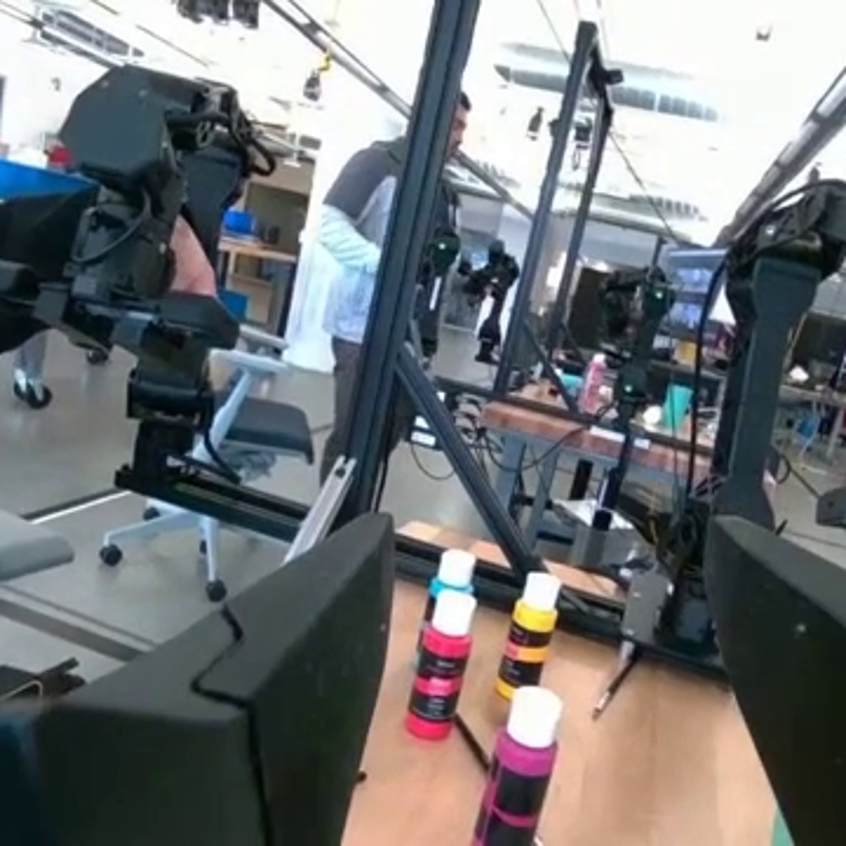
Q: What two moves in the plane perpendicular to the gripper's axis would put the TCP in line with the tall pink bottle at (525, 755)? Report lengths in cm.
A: Right by 1 cm, down by 26 cm.
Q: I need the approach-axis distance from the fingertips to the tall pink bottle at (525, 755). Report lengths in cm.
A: Approx. 22 cm.
